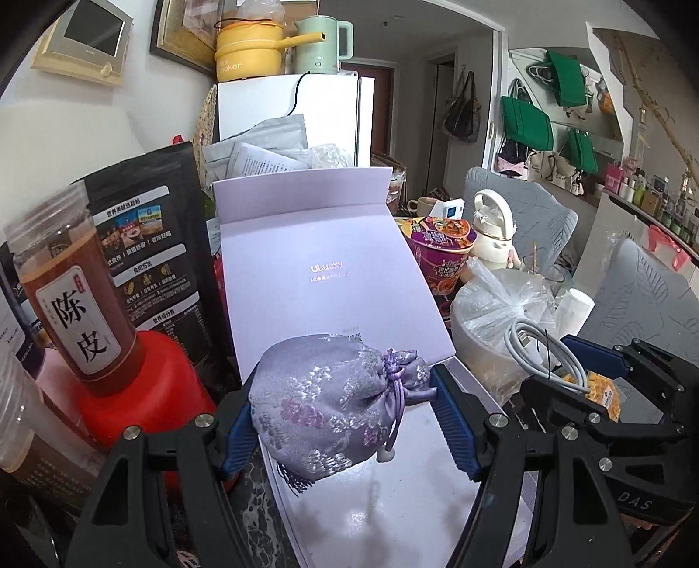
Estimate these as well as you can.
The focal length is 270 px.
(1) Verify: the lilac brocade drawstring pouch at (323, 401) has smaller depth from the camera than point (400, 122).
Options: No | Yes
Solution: Yes
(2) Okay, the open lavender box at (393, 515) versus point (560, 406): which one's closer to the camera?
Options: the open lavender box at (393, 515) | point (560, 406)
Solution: point (560, 406)
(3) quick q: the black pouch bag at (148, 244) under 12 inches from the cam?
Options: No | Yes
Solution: Yes
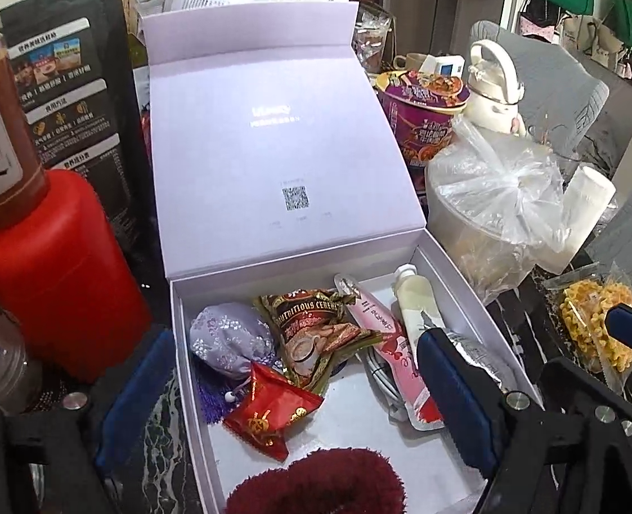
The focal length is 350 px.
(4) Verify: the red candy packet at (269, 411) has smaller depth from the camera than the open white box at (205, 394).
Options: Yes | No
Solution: Yes
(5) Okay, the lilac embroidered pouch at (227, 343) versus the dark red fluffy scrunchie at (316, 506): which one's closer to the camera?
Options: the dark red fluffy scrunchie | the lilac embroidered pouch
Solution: the dark red fluffy scrunchie
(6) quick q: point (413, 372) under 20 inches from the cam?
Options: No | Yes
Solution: Yes
